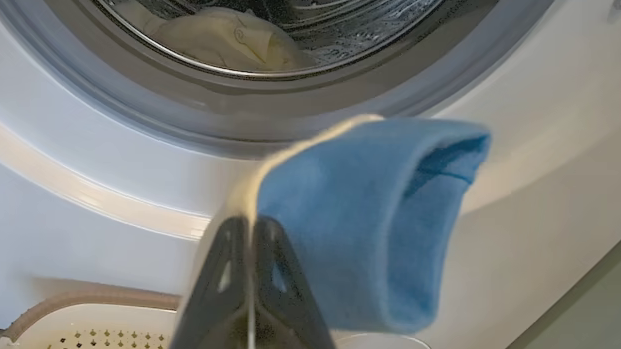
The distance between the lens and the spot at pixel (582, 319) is 17.9 in.
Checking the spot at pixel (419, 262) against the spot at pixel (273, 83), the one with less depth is the spot at pixel (419, 262).
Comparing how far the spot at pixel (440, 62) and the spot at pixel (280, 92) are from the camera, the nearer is the spot at pixel (440, 62).
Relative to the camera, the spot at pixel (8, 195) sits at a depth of 13.6 in.
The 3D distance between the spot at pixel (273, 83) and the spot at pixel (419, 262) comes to 11.1 in.
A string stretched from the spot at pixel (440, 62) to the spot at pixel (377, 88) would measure 1.7 in.
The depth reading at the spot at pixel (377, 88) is 12.9 in.
